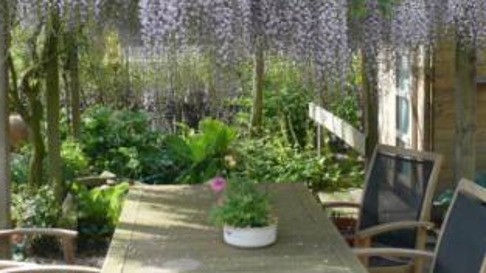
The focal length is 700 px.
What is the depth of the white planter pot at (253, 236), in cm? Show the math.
Endpoints: (222, 236), (277, 236)
Real span ≈ 20.6 cm
Span in the image = 277 - 222 = 55 px
Depth = focal length · real span / span in the image = 700 · 20.6 / 55 = 262.2 cm
